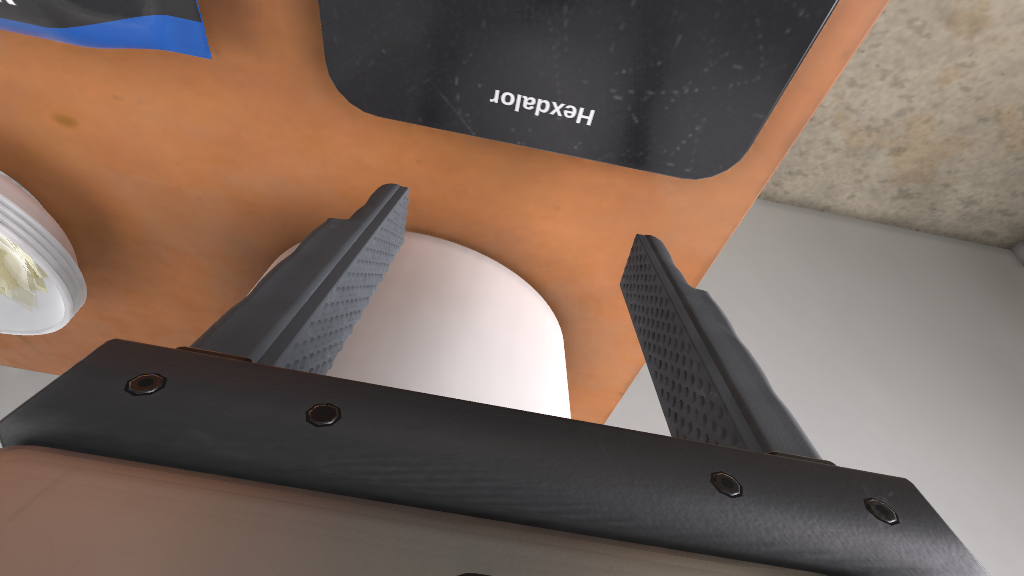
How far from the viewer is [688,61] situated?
0.180m

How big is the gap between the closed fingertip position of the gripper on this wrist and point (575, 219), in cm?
6.5

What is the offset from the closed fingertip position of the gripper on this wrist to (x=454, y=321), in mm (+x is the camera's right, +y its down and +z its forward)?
(-30, 36, 35)

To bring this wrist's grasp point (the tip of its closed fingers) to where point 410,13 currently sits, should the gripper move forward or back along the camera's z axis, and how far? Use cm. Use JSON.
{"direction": "back", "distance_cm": 2.9}

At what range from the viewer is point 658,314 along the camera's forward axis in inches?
6.31

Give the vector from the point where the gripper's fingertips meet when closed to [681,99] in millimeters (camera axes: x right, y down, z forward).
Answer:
(61, -50, -17)

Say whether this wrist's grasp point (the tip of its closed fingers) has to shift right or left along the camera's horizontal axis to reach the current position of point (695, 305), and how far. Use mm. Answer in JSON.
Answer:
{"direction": "right", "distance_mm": 52}

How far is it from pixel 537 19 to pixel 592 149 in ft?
0.182

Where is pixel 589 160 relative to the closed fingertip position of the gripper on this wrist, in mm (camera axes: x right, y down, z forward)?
(33, -38, 28)

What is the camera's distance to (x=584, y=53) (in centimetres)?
18.2

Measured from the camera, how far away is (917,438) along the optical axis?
77.9 cm

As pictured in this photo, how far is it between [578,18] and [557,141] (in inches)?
1.89

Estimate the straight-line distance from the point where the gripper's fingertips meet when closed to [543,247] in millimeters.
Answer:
74

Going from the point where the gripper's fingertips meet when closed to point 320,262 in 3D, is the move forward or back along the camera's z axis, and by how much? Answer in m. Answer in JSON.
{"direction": "back", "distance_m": 0.077}

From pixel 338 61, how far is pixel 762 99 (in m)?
0.159

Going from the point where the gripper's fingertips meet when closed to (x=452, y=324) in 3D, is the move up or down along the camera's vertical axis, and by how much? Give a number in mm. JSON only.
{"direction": "down", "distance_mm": 37}

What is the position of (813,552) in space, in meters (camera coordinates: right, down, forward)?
(0.039, 0.034, 0.067)

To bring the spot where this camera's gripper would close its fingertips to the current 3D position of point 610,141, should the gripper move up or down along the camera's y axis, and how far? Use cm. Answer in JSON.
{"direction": "up", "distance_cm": 3.9}

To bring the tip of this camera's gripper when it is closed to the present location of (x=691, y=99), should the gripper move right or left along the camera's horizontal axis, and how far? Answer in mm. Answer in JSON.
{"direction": "right", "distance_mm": 64}

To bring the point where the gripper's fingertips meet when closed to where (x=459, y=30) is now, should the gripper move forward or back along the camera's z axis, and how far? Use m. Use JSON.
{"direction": "back", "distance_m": 0.027}
